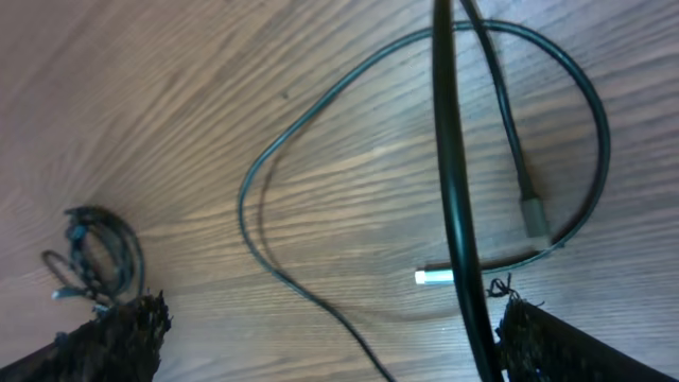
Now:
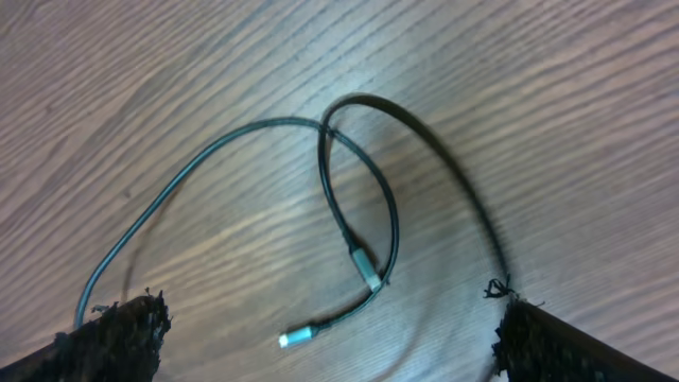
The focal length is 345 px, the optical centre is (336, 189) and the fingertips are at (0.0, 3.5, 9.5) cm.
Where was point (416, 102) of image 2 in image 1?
out of view
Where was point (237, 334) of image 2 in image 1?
[368, 258]
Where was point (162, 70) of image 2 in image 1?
out of view
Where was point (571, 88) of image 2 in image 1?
out of view
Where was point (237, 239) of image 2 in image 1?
[389, 160]
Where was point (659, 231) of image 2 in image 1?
out of view
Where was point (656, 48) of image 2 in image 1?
out of view
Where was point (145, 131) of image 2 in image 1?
[313, 27]
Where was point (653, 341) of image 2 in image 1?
out of view
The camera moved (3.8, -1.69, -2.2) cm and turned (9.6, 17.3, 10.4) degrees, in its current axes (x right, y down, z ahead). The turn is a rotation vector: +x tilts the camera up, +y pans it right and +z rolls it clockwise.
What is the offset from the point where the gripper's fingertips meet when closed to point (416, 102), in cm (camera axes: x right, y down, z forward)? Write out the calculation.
Same point in image 1: out of view, so can't triangulate
Depth by eye ≈ 22.3 cm
Right of the camera = (x - centre x) * depth / focal length = (416 - 336) * 22.3 / 345 = 5.2 cm
Down from the camera = (y - centre y) * depth / focal length = (102 - 189) * 22.3 / 345 = -5.6 cm
Offset = (right, down, depth) - fingertips = (5.2, -5.6, 22.3) - (0.0, 3.5, 9.5) = (5.2, -9.1, 12.8) cm
Between the fingers? no
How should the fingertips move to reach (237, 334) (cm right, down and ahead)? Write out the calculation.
Same point in image 1: (368, 258)
Lens distortion: small
Without the rotation = (368, 258) rotated by (-9.6, -17.3, -10.4) degrees = (280, 325)
Disparity in x = 280 - 237 = 43 px
Pixels from centre = 280 - 336 = -56 px
Depth = (focal length * move right - pixels from centre * move ahead) / disparity = (345 * 3.8 - (-56) * (-2.2)) / 43 = (1311 - 123.2) / 43 = 1187.8 / 43 = 27.6 cm
Right of the camera ≈ -8.0 cm
Down from the camera ≈ 11.8 cm
Offset = (right, down, depth) - fingertips = (-8.0, 11.8, 27.6) - (0.0, 3.5, 9.5) = (-8.0, 8.3, 18.1) cm
Between the fingers? no
